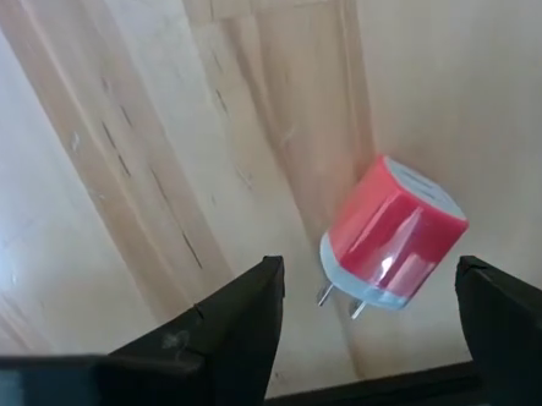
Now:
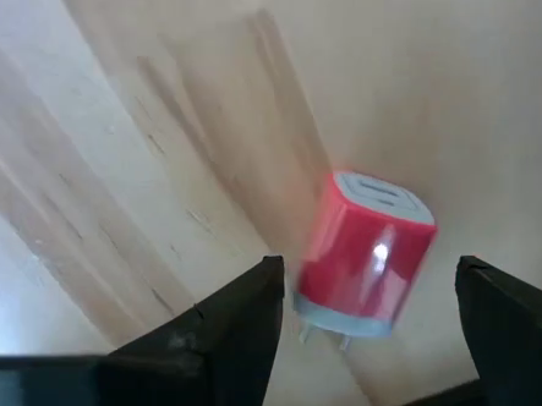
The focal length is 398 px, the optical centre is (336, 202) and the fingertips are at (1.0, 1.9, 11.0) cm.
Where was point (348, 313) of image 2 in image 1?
[371, 283]
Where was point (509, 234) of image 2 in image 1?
[514, 240]
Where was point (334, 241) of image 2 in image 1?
[377, 218]
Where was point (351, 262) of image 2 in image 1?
[388, 239]
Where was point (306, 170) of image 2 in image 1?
[351, 148]
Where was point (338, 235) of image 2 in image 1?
[382, 213]
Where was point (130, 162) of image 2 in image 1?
[193, 111]
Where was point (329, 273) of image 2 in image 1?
[365, 245]
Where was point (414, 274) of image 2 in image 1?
[440, 260]
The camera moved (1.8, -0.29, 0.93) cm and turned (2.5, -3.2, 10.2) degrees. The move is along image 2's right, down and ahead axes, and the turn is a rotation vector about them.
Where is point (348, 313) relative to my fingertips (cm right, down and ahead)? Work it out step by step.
Match in image 1: (371, 283)
Lens distortion: small
Without the rotation = (371, 283) rotated by (-2.5, 3.2, -10.2) degrees = (410, 292)
Disparity in x = 410 − 348 = 62 px
Pixels from centre = 410 − 336 = 74 px
Depth = (focal length × move right − pixels from centre × move ahead) / disparity = (398 × 1.8 − 74 × 0.93) / 62 = (716.4 − 68.82) / 62 = 647.58 / 62 = 10.4 cm
Right of the camera = (x − centre x) × depth / focal length = (348 − 336) × 10.4 / 398 = 0.3 cm
Down from the camera = (y − centre y) × depth / focal length = (313 − 202) × 10.4 / 398 = 2.9 cm
From the fingertips = (right, down, depth) − fingertips = (0.3, 2.9, 10.4) − (1.0, 1.9, 11.0) = (-0.7, 1.0, -0.6) cm
Is that point where the fingertips would close? yes
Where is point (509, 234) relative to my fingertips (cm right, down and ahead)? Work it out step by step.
Match in image 1: (514, 240)
Lens distortion: small
Without the rotation = (514, 240) rotated by (-2.5, 3.2, -10.2) degrees = (548, 224)
Disparity in x = 548 − 509 = 39 px
Pixels from centre = 548 − 336 = 212 px
Depth = (focal length × move right − pixels from centre × move ahead) / disparity = (398 × 1.8 − 212 × 0.93) / 39 = (716.4 − 197.16) / 39 = 519.24 / 39 = 13.3 cm
Right of the camera = (x − centre x) × depth / focal length = (509 − 336) × 13.3 / 398 = 5.8 cm
Down from the camera = (y − centre y) × depth / focal length = (234 − 202) × 13.3 / 398 = 1.1 cm
From the fingertips = (right, down, depth) − fingertips = (5.8, 1.1, 13.3) − (1.0, 1.9, 11.0) = (4.8, -0.8, 2.3) cm
Is that point where the fingertips would close? no
